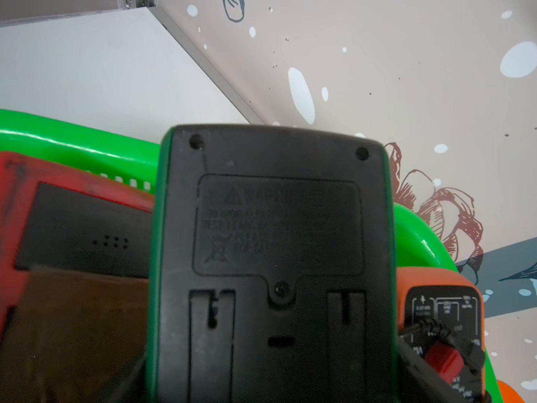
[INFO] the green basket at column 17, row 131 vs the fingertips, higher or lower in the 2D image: higher
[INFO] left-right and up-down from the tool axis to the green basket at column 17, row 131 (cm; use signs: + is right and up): [-12.2, 6.8]
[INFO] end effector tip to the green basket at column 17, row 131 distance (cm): 15.0
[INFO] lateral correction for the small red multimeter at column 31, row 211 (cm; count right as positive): -9.7
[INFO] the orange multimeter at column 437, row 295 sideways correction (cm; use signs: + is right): 8.7
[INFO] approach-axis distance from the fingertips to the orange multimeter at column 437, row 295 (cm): 3.3
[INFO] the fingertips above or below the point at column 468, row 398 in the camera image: above
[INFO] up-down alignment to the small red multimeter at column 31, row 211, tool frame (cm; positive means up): 4.4
